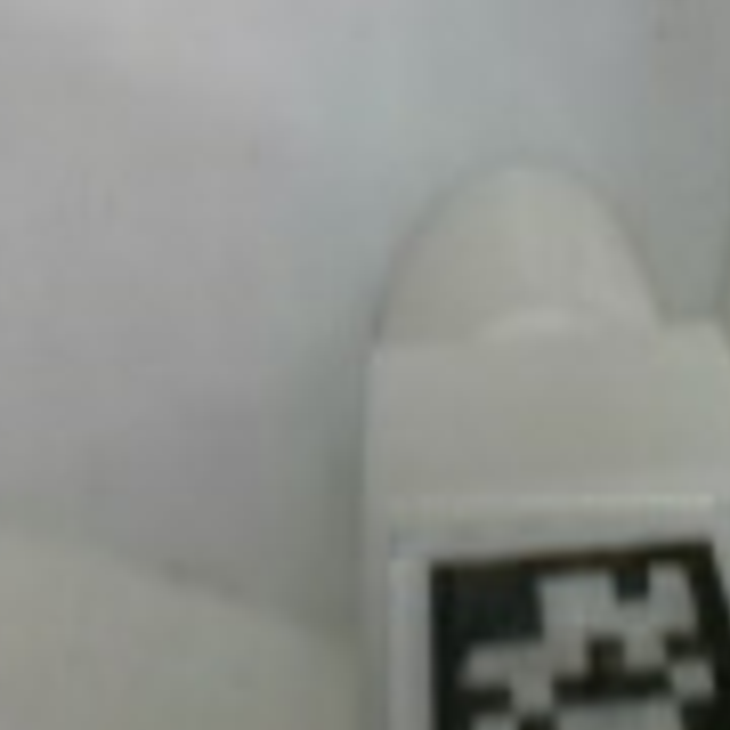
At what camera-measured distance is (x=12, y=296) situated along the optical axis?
5.51 inches

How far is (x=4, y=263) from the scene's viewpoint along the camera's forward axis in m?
0.139

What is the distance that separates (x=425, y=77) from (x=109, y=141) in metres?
0.033

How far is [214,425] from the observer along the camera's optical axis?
0.465ft

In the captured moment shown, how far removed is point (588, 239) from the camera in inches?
5.11

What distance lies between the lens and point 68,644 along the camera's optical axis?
0.137m

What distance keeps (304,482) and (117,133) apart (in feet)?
0.094

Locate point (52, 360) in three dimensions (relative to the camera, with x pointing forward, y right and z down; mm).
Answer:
(141, -33, 0)

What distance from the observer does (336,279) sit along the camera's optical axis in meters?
0.138

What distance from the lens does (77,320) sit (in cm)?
14.0

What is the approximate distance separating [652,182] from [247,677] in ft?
0.172

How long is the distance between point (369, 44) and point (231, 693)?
0.134 ft

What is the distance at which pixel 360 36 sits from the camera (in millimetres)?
132

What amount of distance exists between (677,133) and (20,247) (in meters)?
0.069

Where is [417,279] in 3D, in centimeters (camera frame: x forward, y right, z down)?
(13.3, 0.5, -0.5)

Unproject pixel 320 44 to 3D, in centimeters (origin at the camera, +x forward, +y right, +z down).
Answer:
(13.2, -0.4, -1.8)

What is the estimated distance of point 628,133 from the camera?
13.2 cm

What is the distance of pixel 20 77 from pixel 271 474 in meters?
0.034
